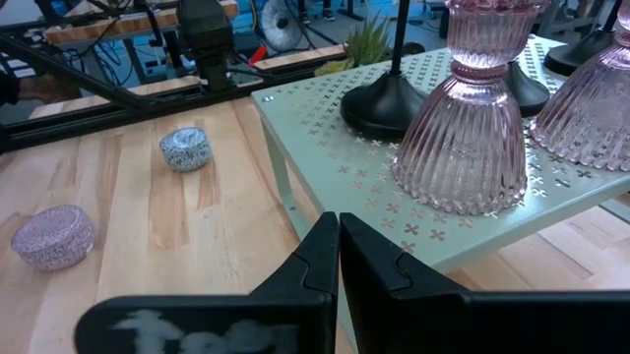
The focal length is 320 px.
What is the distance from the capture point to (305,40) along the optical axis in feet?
11.16

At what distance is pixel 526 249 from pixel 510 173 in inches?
7.75

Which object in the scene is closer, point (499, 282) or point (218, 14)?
point (499, 282)

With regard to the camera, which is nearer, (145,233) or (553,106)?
(553,106)

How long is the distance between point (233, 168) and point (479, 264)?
0.31 m

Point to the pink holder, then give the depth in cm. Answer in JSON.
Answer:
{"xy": [463, 138], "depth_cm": 14.5}

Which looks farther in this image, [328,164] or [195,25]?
[195,25]

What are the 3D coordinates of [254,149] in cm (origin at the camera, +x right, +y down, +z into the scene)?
(-8.7, -3.7, 46.5)

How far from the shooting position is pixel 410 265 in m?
0.07

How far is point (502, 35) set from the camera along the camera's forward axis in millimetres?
128

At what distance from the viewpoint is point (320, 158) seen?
0.20 meters

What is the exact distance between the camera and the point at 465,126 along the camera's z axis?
0.14 metres

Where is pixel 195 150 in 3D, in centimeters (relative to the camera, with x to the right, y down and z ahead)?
(-15.5, -3.2, 41.8)

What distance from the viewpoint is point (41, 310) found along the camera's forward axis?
284 millimetres

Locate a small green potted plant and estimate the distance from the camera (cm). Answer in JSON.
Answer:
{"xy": [369, 39], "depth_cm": 47.7}

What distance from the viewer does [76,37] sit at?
4.391ft

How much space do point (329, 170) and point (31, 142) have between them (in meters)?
0.59

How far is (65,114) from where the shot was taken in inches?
22.53
